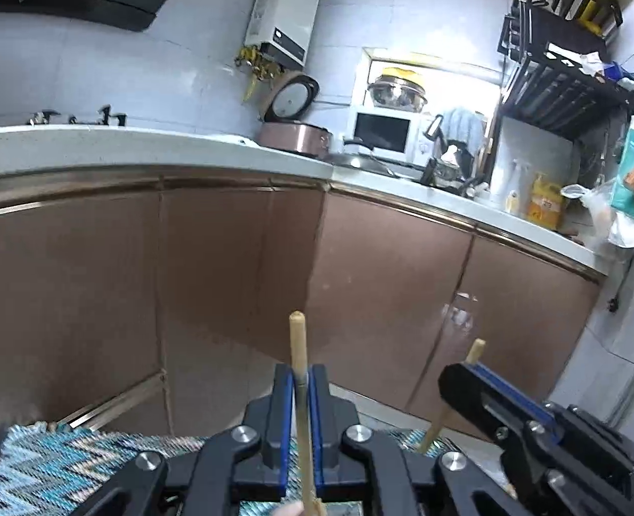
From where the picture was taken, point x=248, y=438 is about 7 cm away.
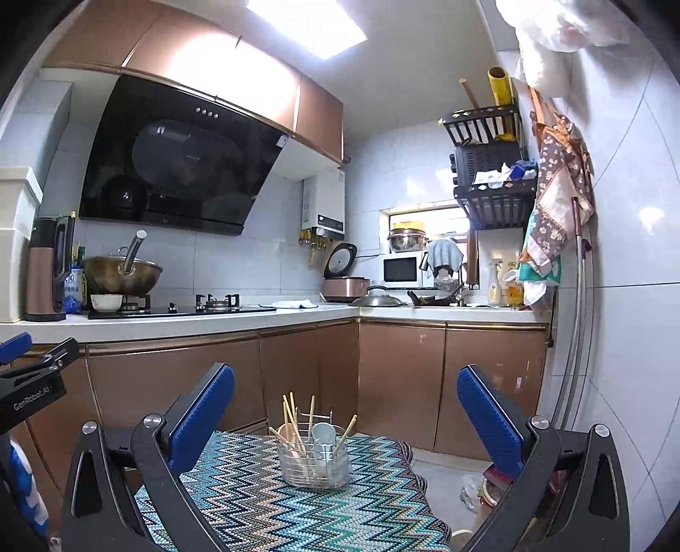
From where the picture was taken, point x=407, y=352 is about 117 cm away.
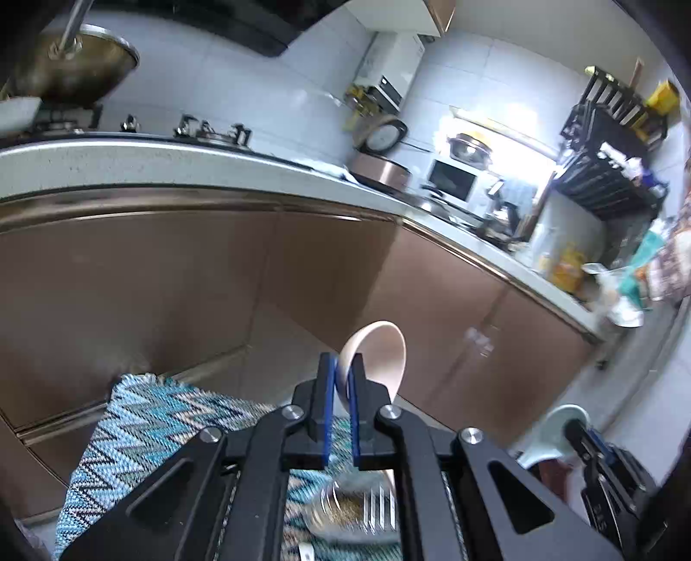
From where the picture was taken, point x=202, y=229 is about 33 cm away.
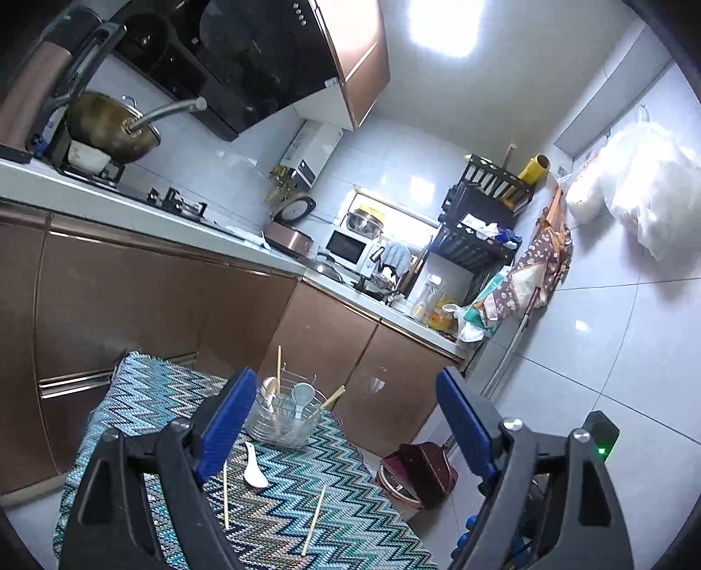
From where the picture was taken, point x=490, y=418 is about 8 cm away.
